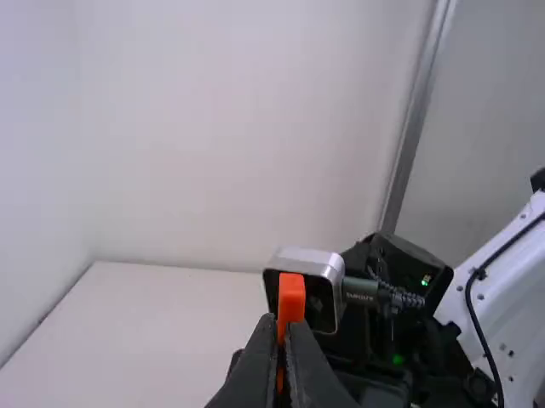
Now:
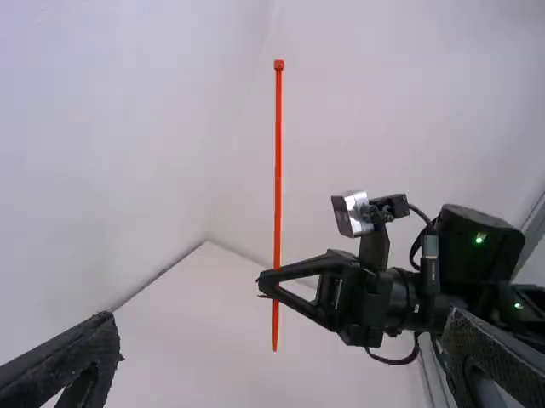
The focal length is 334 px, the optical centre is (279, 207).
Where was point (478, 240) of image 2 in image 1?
moved
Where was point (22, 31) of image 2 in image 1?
out of view
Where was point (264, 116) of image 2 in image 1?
[109, 105]
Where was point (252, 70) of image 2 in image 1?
[74, 53]
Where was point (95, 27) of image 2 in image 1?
out of view
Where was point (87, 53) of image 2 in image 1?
out of view
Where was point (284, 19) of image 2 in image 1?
out of view
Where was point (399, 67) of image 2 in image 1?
[240, 17]
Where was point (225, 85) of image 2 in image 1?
[37, 78]
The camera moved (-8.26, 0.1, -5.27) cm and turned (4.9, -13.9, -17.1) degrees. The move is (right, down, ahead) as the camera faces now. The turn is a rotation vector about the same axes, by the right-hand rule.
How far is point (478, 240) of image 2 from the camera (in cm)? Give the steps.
In image 1: it moved, so can't triangulate
Depth by eye ≈ 28.7 cm
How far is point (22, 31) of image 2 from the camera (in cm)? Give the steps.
In image 1: out of view, so can't triangulate
Depth by eye ≈ 32.3 cm
